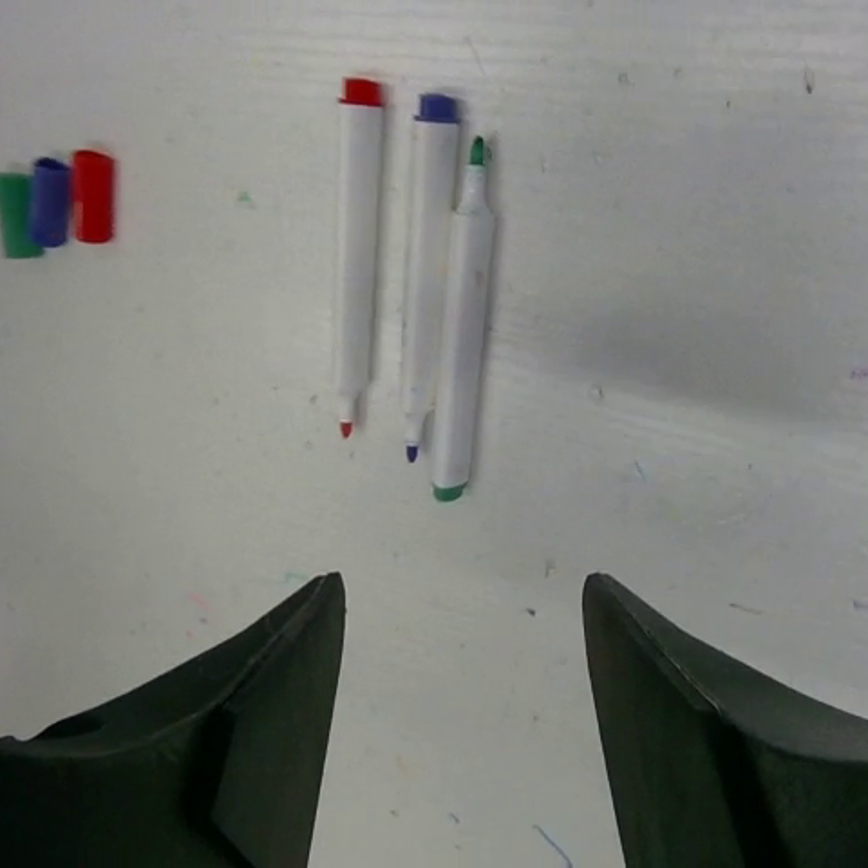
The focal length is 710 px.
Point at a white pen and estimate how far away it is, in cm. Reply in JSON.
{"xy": [436, 122], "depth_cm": 19.1}
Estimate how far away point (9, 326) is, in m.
0.29
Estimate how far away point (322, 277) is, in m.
0.23
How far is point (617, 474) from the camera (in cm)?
22.0
